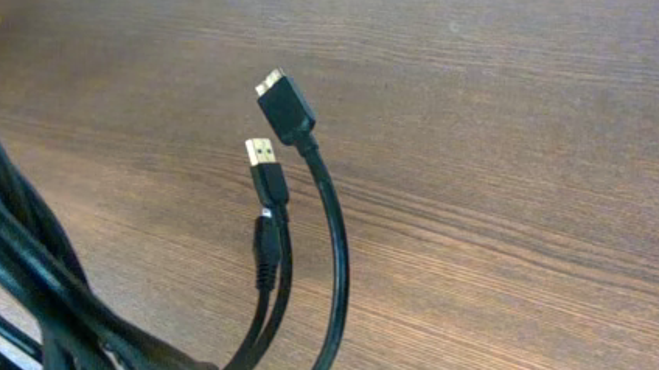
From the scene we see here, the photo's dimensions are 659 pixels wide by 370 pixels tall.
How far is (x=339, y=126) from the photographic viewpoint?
1.555ft

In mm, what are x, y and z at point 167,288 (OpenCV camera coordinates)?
(-141, 90, 423)

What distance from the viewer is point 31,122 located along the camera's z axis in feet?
1.895

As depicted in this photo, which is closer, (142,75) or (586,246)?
(586,246)

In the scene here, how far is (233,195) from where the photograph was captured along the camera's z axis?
45.9 centimetres

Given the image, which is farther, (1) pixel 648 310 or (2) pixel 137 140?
(2) pixel 137 140

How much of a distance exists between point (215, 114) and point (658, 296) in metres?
0.404

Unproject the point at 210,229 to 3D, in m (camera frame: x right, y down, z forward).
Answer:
(-0.107, 0.040, 0.445)

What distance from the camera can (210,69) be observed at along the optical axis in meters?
0.554

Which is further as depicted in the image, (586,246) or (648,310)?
(586,246)

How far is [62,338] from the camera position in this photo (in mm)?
107

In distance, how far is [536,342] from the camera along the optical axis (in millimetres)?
343

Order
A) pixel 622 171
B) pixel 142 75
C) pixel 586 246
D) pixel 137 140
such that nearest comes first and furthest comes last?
pixel 586 246 → pixel 622 171 → pixel 137 140 → pixel 142 75

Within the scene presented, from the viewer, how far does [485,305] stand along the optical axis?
363 millimetres

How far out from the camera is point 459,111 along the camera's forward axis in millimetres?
455

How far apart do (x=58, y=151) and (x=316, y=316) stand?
360 mm

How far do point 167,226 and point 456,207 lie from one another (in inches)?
10.07

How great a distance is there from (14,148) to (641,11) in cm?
65.0

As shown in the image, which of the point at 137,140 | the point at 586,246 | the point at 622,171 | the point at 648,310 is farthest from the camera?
the point at 137,140

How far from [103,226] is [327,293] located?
9.34 inches

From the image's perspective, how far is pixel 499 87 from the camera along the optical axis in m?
0.459

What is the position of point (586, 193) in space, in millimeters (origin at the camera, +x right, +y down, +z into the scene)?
(191, 7, 392)
